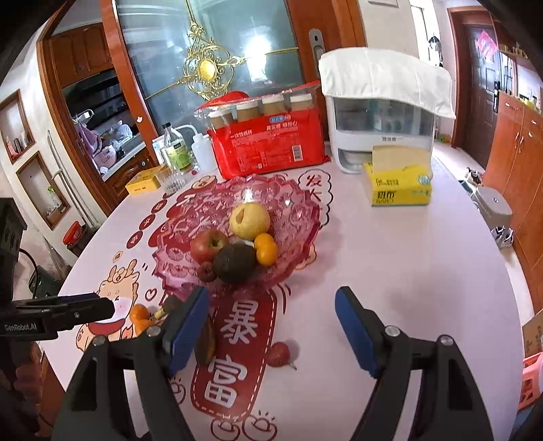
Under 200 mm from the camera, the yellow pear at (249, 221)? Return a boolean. False
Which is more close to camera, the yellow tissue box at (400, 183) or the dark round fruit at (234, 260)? dark round fruit
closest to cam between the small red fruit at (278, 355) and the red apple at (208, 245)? small red fruit
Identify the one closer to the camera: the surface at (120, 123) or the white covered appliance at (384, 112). white covered appliance at (384, 112)
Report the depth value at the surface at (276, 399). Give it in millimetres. 187
